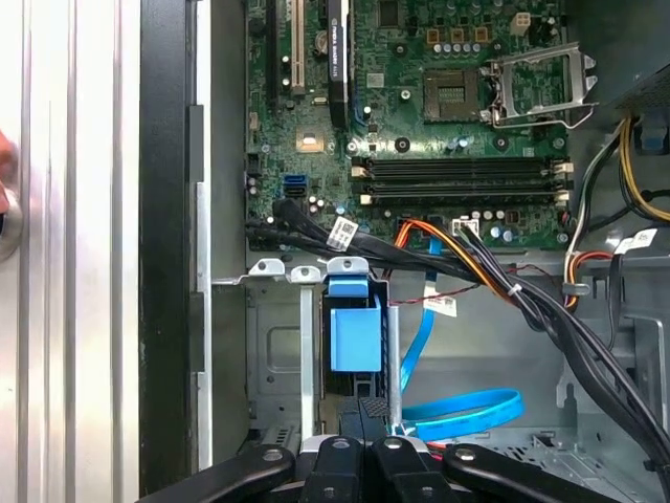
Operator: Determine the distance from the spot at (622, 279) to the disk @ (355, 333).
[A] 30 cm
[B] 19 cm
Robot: [B]
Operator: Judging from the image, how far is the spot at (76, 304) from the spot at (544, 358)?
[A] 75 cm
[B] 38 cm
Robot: [B]
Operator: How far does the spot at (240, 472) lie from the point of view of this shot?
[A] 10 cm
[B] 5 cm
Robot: [A]
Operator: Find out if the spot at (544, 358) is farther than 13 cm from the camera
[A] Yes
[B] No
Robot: [A]
